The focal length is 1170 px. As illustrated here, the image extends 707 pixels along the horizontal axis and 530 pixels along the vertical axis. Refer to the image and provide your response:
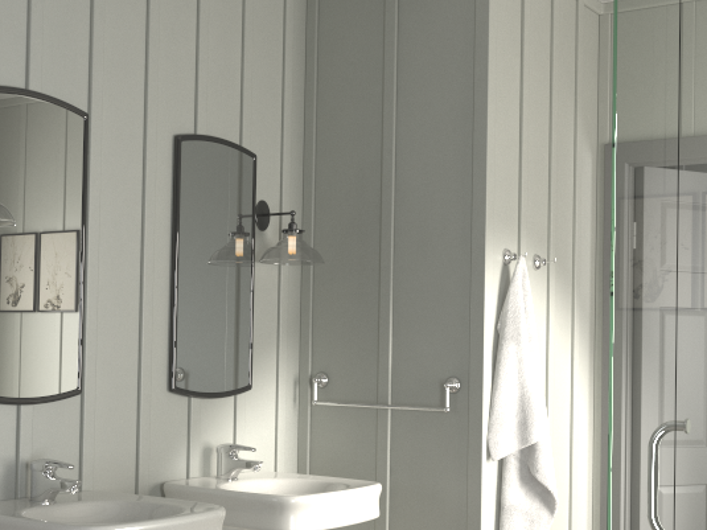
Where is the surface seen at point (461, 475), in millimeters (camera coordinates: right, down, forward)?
(368, 717, 3970)

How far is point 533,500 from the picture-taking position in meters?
4.04

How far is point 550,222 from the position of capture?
14.6 feet

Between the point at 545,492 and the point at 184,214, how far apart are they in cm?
157

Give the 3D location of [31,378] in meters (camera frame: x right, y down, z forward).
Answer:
(-0.91, 0.32, 3.23)

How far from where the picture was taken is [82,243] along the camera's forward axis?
341cm

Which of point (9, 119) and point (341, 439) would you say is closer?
point (9, 119)

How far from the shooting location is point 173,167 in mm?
3792

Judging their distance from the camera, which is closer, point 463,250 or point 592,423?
point 463,250

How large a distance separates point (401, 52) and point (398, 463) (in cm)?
146

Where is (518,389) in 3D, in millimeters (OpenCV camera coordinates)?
(562, 425, 3997)

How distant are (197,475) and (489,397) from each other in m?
1.02

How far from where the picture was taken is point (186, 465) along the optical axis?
150 inches

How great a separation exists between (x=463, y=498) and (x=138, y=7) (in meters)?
1.93

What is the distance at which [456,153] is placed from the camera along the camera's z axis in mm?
4072

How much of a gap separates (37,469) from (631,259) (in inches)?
77.4

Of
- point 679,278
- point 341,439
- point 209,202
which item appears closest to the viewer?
point 679,278

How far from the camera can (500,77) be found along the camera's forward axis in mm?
4121

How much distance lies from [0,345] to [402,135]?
1.69m

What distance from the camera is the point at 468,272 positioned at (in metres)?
4.01

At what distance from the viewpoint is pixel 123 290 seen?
3.58 metres

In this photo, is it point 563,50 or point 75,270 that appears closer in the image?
point 75,270

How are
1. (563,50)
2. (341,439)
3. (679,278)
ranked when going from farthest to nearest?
(563,50), (341,439), (679,278)
